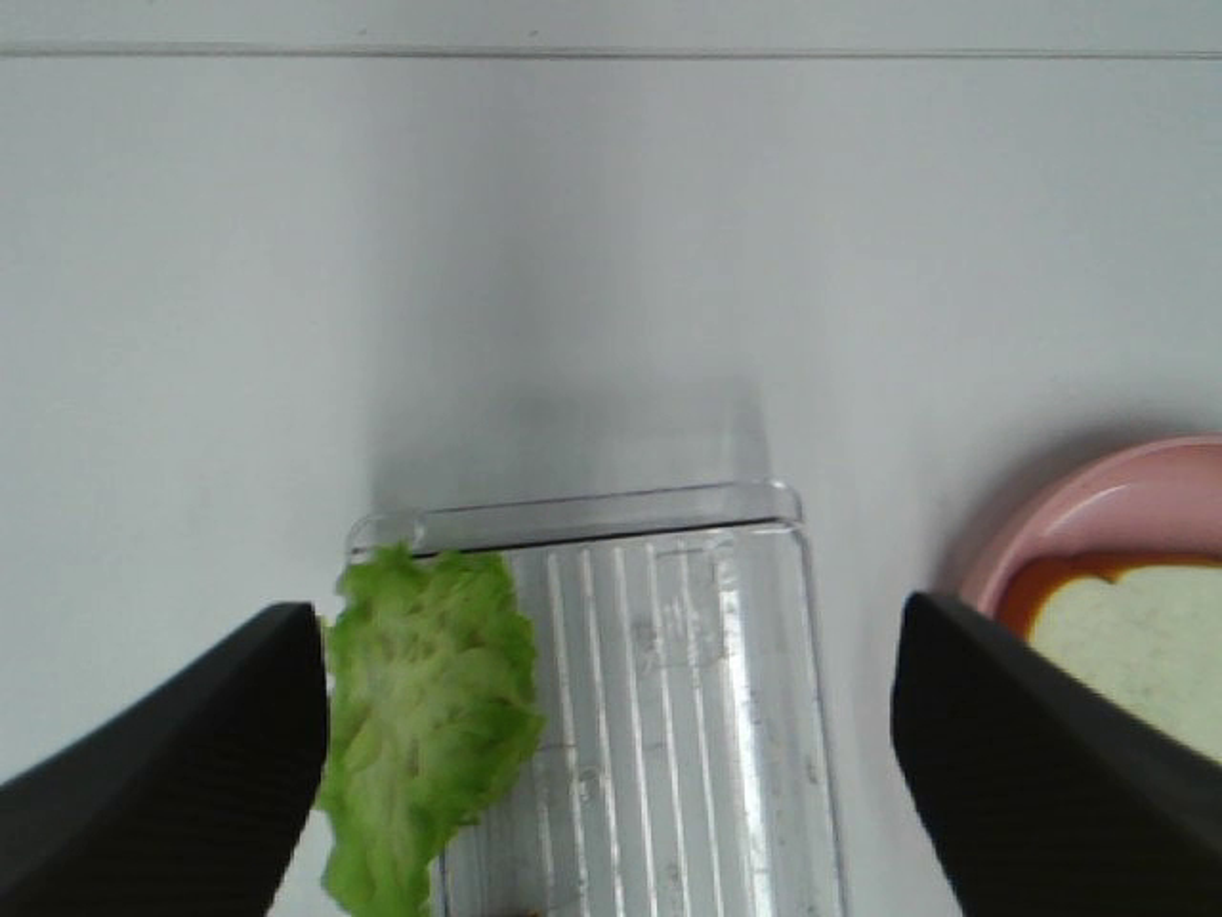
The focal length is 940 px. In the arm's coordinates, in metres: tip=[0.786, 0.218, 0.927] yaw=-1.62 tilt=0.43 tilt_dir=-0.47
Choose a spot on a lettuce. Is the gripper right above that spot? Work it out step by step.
Lettuce: pixel (424, 717)
Where the gripper would land: (486, 526)
Error right in the image ≈ -0.019 m
Error up in the image ≈ -0.054 m
Image right, in the arm's axes = (cos(yaw), sin(yaw)) = (cos(-1.62), sin(-1.62)) = (-0.049, -0.999)
Image up, in the arm's axes = (-sin(yaw), cos(yaw)) = (0.999, -0.049)
Move = error right × image right + error up × image up = -0.019 × (-0.049, -0.999) + (-0.054) × (0.999, -0.049) = (-0.053, 0.022) m
Goal = tip + move = (0.786, 0.218) + (-0.053, 0.022) = (0.733, 0.240) m
Distance to move = √((-0.053)² + 0.022²) = 0.057 m
Lined up (within 0.02 m)? 0.057 ≥ 0.02, so no
